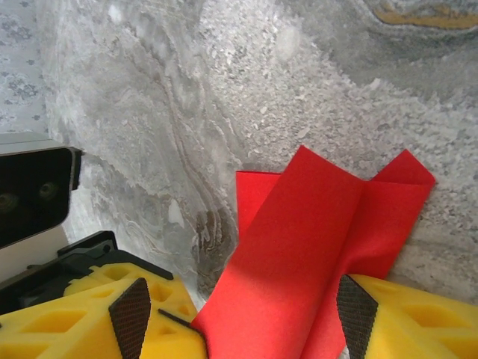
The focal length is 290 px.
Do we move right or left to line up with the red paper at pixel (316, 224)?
Right.
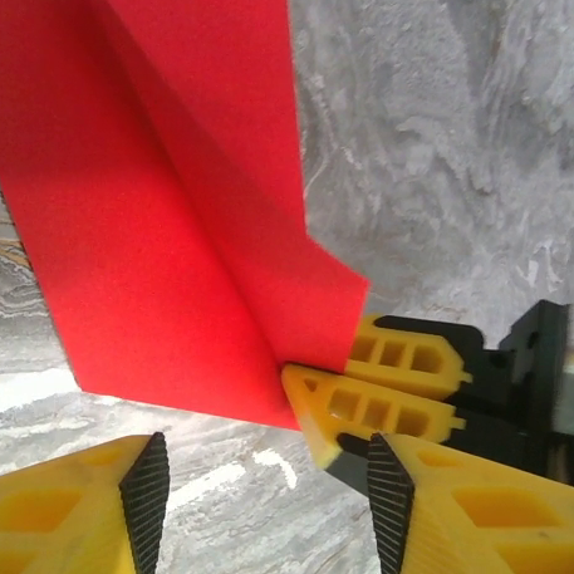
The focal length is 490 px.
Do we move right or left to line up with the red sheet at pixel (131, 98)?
Left.
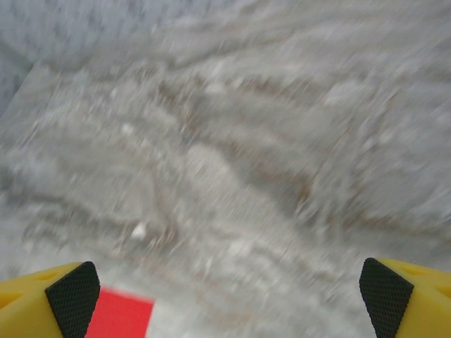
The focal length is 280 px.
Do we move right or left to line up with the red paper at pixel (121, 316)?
Left.
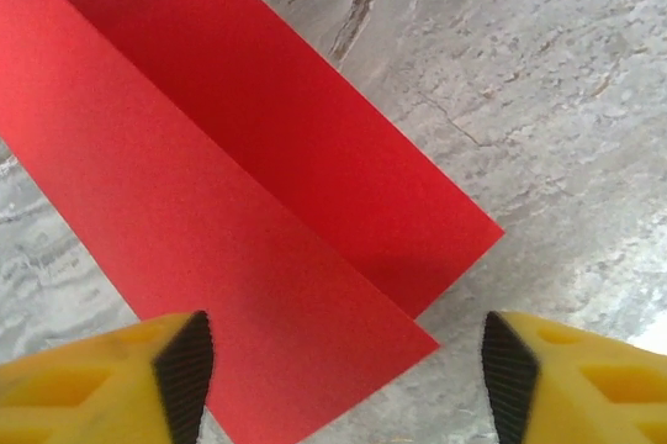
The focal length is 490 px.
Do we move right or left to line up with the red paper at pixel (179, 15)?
Left.
